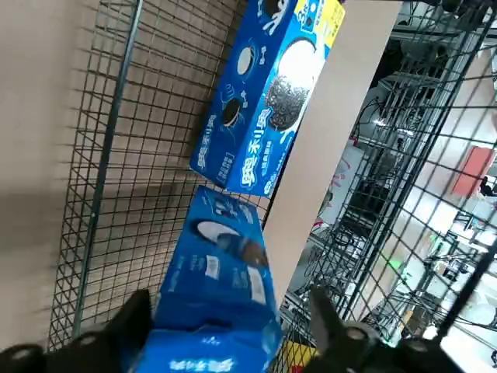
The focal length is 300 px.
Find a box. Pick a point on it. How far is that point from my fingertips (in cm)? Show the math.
Where the fingertips would meet: at (233, 293), depth ≈ 15.6 cm
Box: at (285, 38), depth ≈ 21.7 cm
Forward = object depth - fingertip depth = 21.7 - 15.6 = 6.1 cm
Right of the fingertips ≈ 3.4 cm
Down from the fingertips ≈ -16.3 cm
Total distance = √(forward² + right² + down²) = √(6.1² + 3.4² + (-16.3)²) = 17.7 cm
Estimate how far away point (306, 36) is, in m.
0.229
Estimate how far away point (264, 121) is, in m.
0.238
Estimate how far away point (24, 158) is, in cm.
18.6
